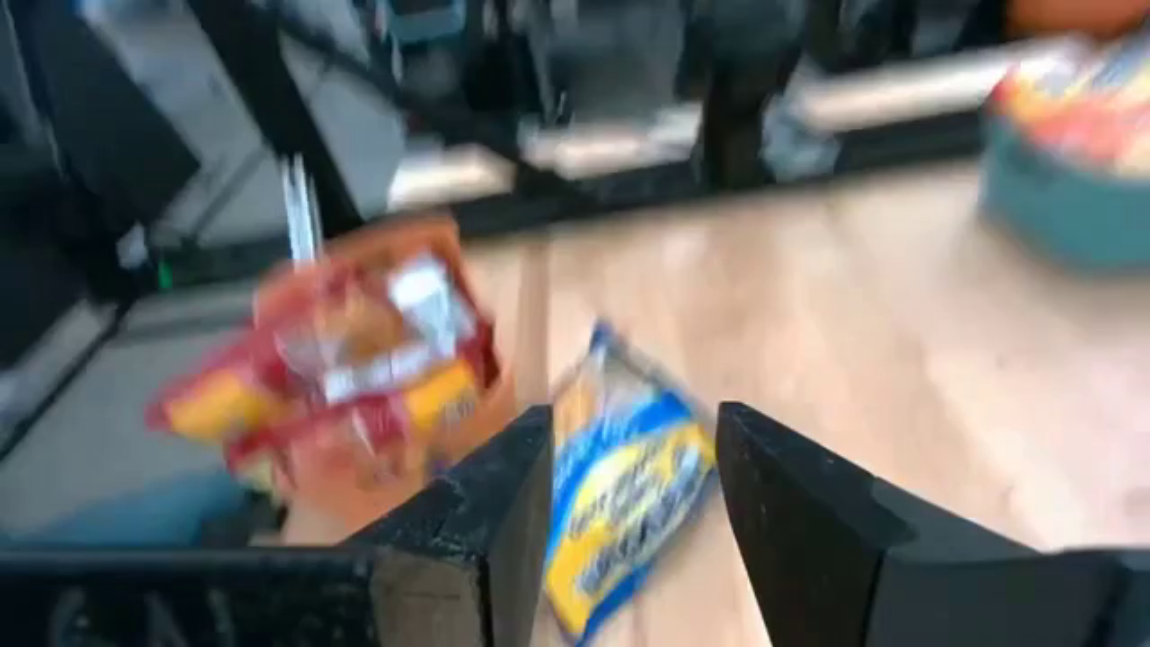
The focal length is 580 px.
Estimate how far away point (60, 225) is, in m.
0.502
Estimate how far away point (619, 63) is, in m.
2.964
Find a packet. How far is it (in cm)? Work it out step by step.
Position in the image: (633, 439)
Edges: (546, 587), (664, 383)
Apparent size = √((664 − 546)² + (587 − 383)²) = 236 px
Real size ≈ 12.1 cm
Depth = focal length × real size ÷ apparent size = 580 × 12.1 ÷ 236 = 29.7 cm
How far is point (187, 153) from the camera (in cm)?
293.1
